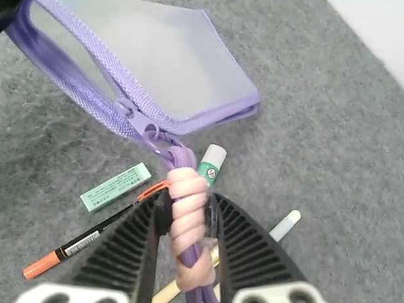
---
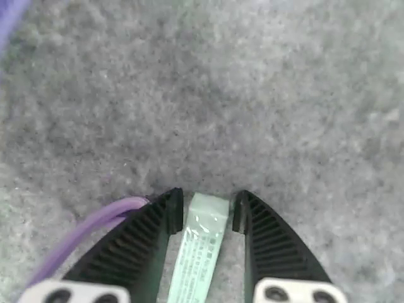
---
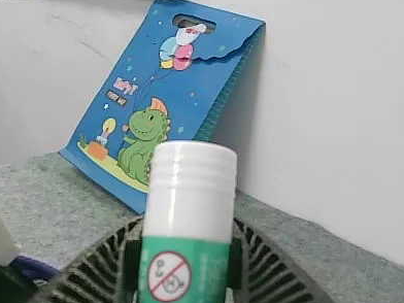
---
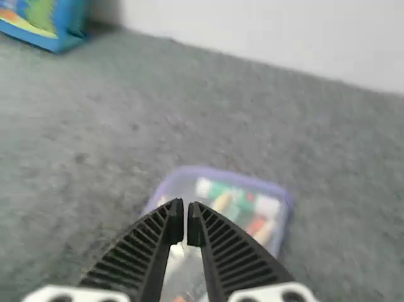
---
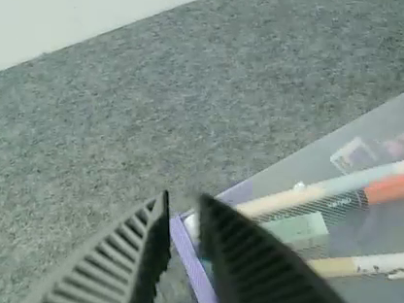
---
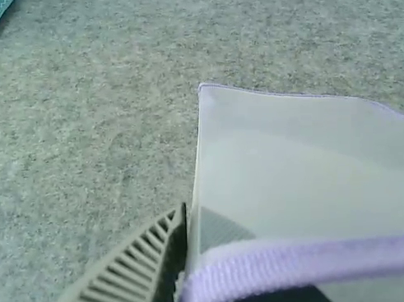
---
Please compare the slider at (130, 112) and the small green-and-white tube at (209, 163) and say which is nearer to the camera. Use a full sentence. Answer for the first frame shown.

Between the slider at (130, 112) and the small green-and-white tube at (209, 163), the lens is nearest to the slider.

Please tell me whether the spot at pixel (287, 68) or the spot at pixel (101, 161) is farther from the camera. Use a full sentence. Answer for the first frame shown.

Between the spot at pixel (287, 68) and the spot at pixel (101, 161), the more distant from the lens is the spot at pixel (287, 68).

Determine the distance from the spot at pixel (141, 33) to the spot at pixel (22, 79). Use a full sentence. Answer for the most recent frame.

Taking depth into account, the spot at pixel (141, 33) and the spot at pixel (22, 79) are 112 millimetres apart.

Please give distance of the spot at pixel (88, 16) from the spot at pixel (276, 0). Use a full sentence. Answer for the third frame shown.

The direct distance between the spot at pixel (88, 16) and the spot at pixel (276, 0) works out to 410 millimetres.

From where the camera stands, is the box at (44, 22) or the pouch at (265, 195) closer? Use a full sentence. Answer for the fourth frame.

Of the box at (44, 22) and the pouch at (265, 195), nearest the camera position is the pouch.

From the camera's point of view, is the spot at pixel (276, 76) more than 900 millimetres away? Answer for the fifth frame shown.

No.

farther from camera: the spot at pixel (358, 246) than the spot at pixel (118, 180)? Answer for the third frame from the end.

No.

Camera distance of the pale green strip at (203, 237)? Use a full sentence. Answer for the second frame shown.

Seen from the camera, the pale green strip at (203, 237) lies at a depth of 114 millimetres.

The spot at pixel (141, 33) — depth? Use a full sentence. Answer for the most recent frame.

The spot at pixel (141, 33) sits 349 millimetres from the camera.

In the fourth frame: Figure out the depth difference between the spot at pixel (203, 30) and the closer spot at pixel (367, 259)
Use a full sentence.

Seen from the camera, the spot at pixel (203, 30) lies further off than the spot at pixel (367, 259) by about 254 millimetres.

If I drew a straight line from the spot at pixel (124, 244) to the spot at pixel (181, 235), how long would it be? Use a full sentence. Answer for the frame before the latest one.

The spot at pixel (124, 244) and the spot at pixel (181, 235) sit about 183 millimetres from each other.

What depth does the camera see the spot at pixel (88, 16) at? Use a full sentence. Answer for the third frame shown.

By my estimate, the spot at pixel (88, 16) is 815 millimetres from the camera.

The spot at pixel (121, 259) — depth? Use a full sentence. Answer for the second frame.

The spot at pixel (121, 259) has a depth from the camera of 87 millimetres.

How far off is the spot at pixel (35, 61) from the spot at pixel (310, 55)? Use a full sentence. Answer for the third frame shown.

distance from the spot at pixel (310, 55) to the spot at pixel (35, 61) is roughly 673 millimetres

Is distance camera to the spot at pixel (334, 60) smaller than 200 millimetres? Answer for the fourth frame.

No.

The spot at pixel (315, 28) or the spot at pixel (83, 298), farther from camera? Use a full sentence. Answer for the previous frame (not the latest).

Seen from the camera, of the spot at pixel (315, 28) and the spot at pixel (83, 298) the further one is the spot at pixel (315, 28).

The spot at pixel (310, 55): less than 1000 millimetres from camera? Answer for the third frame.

Yes.

